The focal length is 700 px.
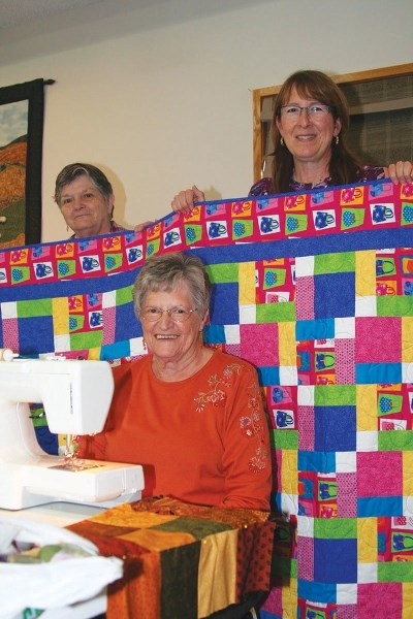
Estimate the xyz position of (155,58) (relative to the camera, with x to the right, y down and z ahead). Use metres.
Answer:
(-0.29, -1.43, 3.97)

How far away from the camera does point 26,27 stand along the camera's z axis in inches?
172

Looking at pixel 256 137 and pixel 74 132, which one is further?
pixel 74 132

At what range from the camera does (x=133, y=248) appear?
7.68 ft

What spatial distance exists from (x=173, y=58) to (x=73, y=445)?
9.60 feet

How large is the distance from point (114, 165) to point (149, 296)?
2359 mm

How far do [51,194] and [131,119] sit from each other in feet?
2.36

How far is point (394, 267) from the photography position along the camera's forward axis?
193 centimetres

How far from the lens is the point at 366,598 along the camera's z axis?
6.18ft

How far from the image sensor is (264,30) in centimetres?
363

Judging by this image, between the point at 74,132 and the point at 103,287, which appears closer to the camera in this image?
the point at 103,287

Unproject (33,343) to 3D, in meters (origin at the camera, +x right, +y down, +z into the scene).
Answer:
(-0.62, 0.12, 2.50)

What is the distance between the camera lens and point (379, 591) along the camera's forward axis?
1877 millimetres

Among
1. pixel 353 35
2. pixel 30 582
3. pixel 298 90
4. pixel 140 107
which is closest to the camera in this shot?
pixel 30 582

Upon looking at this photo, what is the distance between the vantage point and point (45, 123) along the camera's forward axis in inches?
172

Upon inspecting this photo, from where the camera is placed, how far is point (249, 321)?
2100 millimetres

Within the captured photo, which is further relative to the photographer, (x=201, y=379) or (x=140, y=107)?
(x=140, y=107)

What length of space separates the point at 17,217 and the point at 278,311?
2796 mm

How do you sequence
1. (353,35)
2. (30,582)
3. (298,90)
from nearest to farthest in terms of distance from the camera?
(30,582), (298,90), (353,35)

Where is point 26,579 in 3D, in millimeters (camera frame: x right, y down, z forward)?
(-240, 359, 929)

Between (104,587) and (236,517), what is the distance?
445 mm

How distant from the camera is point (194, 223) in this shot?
7.14 feet

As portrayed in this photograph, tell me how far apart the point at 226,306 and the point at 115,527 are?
3.19 ft
